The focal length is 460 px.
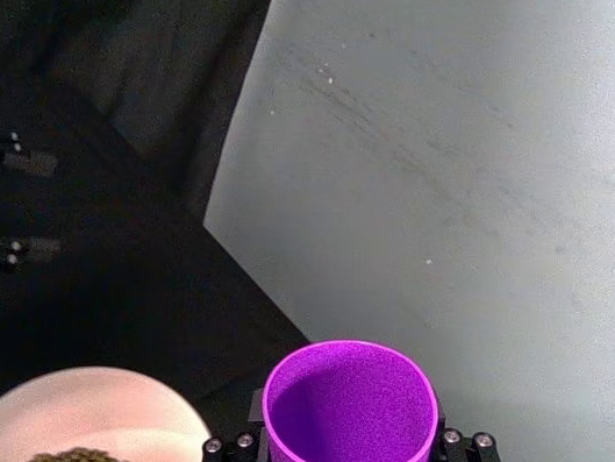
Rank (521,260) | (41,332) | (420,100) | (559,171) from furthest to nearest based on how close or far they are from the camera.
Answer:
(420,100) > (521,260) > (559,171) > (41,332)

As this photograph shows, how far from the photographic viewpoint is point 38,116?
0.62 meters

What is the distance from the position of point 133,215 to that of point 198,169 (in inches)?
13.09

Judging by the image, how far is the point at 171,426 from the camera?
296 mm

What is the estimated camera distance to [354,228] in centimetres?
80.0

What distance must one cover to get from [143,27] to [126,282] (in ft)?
1.73

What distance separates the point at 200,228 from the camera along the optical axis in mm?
590

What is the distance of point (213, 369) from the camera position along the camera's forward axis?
16.73 inches

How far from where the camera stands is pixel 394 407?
15.6 cm

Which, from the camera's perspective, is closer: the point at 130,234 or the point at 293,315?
the point at 130,234

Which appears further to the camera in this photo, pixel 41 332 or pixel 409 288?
pixel 409 288

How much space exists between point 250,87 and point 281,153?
148mm

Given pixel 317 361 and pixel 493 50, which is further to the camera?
pixel 493 50

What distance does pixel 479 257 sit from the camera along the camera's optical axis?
677mm

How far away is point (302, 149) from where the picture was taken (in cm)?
84.4

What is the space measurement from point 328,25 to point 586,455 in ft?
2.52

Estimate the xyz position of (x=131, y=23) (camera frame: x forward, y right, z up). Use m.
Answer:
(0.783, -0.300, 0.353)

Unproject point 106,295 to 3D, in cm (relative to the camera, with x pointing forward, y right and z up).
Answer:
(44.2, -19.4, -6.2)

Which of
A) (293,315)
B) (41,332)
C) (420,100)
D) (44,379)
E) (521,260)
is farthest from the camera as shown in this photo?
(293,315)

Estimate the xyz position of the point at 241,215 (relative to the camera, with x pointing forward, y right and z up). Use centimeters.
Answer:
(96.9, -14.0, 3.2)

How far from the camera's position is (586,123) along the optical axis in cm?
57.3

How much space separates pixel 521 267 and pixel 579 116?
21.1 cm

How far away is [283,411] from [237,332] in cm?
32.7
